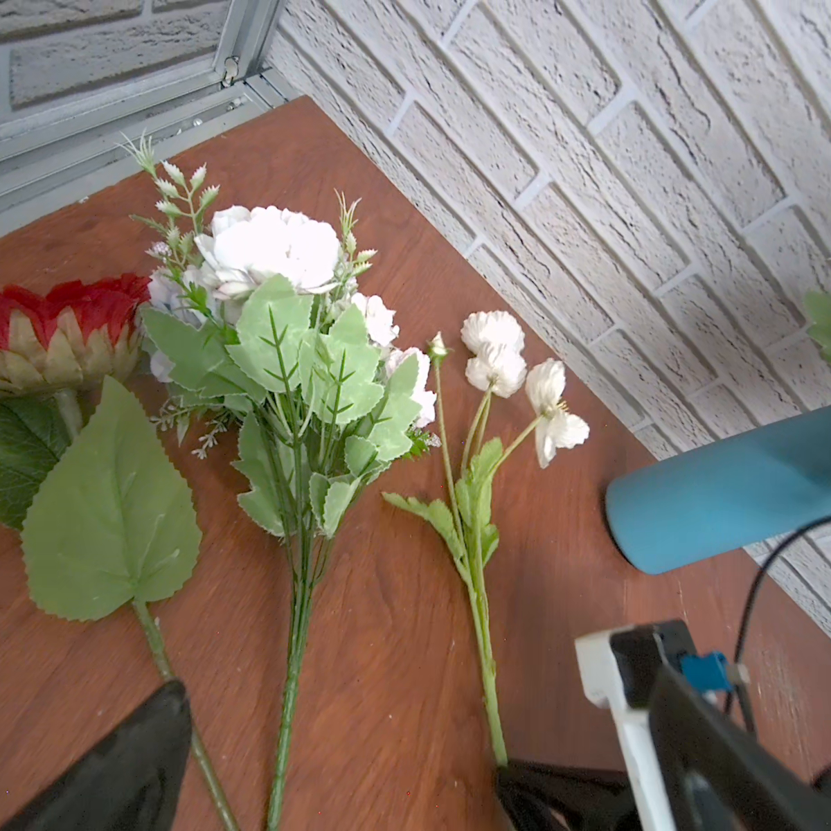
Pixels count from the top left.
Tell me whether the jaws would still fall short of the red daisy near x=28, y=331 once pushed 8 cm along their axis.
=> Yes.
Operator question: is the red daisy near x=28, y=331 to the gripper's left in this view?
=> Yes.
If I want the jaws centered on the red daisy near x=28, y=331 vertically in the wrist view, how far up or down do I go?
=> Up by 4.1 cm.
